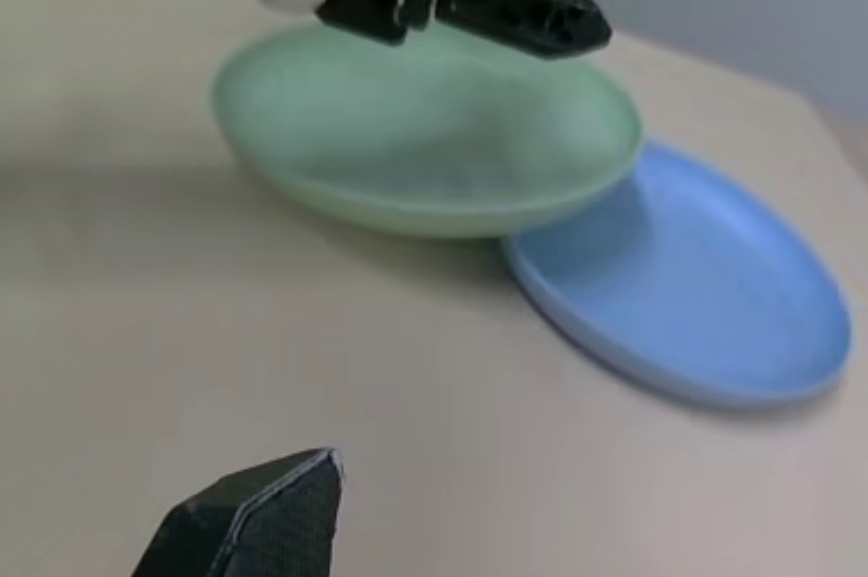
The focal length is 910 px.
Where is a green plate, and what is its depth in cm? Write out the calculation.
Position in the image: (482, 136)
Edges: (225, 131), (642, 131)
Apparent size = 642 − 225 = 417 px
Actual size ≈ 18.9 cm
Distance = focal length × actual size / apparent size = 910 × 18.9 / 417 = 41.2 cm
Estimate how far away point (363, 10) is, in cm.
29.5
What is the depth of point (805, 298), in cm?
46.1
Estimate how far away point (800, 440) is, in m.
0.403
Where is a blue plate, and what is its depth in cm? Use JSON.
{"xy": [679, 282], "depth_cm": 44.2}
